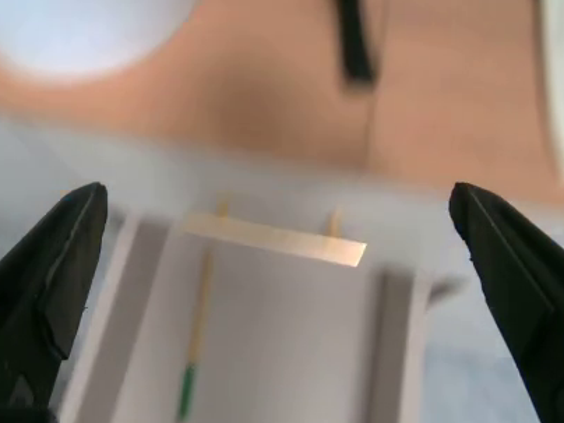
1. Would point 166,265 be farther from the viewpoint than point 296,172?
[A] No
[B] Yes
B
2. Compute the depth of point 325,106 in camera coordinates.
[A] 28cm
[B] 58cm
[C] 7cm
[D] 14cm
A
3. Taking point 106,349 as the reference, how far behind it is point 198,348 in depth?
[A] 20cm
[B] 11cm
B
